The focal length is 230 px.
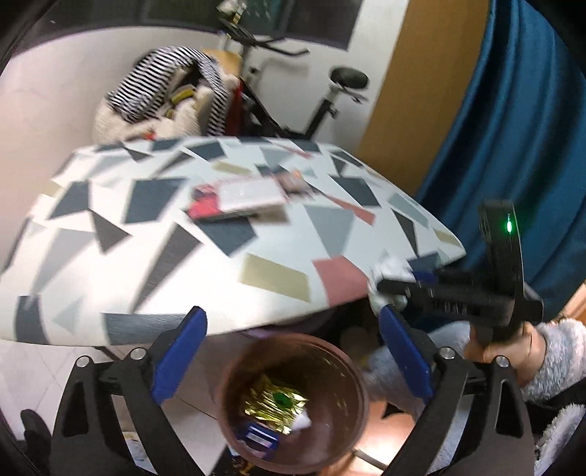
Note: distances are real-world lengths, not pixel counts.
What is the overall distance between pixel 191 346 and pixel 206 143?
1.969 ft

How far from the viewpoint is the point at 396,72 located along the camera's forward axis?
21.66 inches

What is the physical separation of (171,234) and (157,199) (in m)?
0.10

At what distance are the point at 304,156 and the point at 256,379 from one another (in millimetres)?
609

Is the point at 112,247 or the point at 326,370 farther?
the point at 326,370

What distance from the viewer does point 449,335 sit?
0.962ft

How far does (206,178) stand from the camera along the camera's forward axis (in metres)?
0.42

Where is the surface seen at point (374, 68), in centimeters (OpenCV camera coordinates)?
(48.9, -102.9, 96.0)

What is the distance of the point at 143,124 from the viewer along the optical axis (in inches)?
26.33

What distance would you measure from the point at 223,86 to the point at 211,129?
0.21 meters

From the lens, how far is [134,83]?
59.1cm

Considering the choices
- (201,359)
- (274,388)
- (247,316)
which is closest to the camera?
(247,316)

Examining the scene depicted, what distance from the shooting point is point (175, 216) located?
1.032 ft

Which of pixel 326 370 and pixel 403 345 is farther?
pixel 326 370

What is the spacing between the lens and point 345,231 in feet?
1.25

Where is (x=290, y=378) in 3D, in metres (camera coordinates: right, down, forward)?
(-0.002, 0.327, 0.477)

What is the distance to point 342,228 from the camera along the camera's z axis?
38.9 centimetres

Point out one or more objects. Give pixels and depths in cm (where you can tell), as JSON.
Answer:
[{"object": "blue curtain", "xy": [513, 128]}, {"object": "gold foil wrapper", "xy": [277, 403], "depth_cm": 42.1}, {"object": "blue packet", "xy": [258, 438]}, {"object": "exercise bike", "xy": [349, 78], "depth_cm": 83.0}]
